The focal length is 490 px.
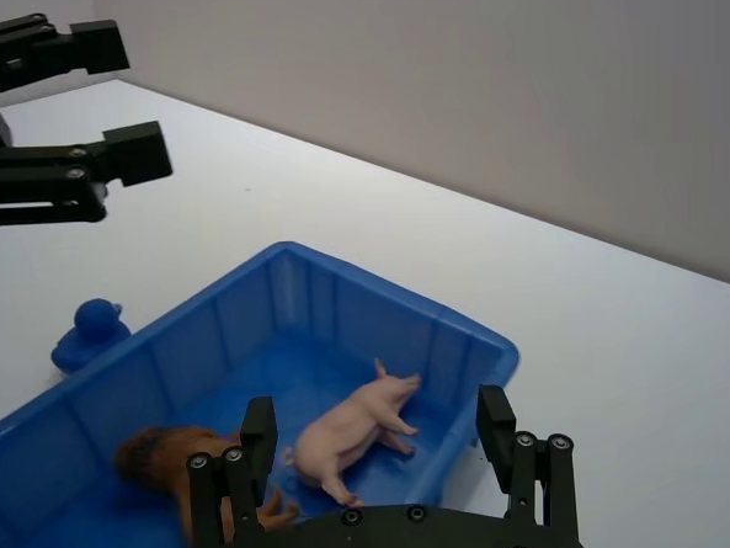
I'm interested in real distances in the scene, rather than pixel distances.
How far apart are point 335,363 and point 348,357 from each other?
0.035 feet

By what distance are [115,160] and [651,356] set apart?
371 millimetres

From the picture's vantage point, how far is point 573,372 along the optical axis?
345 millimetres

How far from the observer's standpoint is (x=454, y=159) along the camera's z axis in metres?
0.54

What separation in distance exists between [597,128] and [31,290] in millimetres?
511

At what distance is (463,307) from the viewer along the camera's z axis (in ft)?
1.30

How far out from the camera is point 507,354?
10.34 inches

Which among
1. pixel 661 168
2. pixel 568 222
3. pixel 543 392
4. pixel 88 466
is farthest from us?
pixel 568 222

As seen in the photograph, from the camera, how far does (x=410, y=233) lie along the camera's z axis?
18.84 inches

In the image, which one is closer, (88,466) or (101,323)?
(88,466)

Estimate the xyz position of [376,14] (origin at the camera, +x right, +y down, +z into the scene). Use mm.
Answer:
(12, -272, 508)

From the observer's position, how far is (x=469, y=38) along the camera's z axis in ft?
1.53

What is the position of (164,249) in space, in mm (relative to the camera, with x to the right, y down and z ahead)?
(-185, -23, 445)

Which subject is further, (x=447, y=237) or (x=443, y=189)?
(x=443, y=189)

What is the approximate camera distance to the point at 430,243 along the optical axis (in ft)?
1.53

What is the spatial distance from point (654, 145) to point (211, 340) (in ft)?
1.31

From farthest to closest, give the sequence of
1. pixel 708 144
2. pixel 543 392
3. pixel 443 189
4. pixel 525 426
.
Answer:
pixel 443 189 > pixel 708 144 > pixel 543 392 > pixel 525 426

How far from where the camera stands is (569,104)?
444mm

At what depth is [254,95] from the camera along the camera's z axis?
66.8cm

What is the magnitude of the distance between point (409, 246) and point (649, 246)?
23.2 centimetres

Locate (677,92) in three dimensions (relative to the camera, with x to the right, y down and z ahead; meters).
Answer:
(0.253, -0.147, 0.393)

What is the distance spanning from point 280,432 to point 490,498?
12.8 centimetres

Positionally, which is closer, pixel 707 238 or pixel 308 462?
pixel 308 462
